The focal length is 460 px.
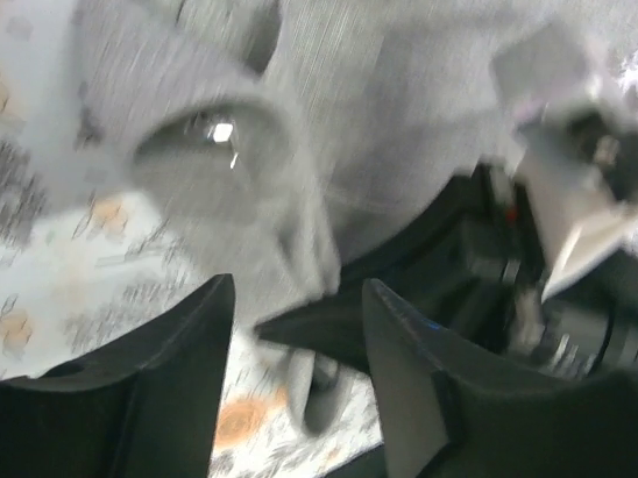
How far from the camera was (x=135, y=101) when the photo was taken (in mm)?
131

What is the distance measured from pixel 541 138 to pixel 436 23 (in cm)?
11.3

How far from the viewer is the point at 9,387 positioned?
0.040 meters

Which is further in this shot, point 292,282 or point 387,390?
point 292,282

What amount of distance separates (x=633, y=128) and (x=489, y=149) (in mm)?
159

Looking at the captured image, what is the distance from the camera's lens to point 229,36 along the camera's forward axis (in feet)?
0.548

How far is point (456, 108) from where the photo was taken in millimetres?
241

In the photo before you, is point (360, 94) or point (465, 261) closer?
point (465, 261)

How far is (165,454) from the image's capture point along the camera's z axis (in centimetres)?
7.7

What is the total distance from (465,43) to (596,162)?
0.418 ft

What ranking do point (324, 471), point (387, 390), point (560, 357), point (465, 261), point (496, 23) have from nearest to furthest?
point (387, 390) → point (465, 261) → point (560, 357) → point (496, 23) → point (324, 471)

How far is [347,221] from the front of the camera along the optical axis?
0.240 meters

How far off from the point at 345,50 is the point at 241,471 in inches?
10.56

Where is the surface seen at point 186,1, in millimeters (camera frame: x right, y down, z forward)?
(-46, -82, 154)

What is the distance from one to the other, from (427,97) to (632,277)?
119mm

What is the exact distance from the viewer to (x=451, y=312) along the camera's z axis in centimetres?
16.7

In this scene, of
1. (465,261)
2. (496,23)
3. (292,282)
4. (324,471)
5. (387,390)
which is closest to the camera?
(387,390)

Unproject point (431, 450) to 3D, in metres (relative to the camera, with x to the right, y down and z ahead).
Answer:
(0.017, 0.033, 0.071)

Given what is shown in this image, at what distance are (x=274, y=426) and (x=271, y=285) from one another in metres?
0.140

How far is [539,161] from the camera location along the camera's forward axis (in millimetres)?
132

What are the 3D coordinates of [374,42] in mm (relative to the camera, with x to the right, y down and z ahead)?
(24, -86, 198)

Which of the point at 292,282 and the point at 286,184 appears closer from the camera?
the point at 286,184

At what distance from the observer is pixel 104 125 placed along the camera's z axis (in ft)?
0.456
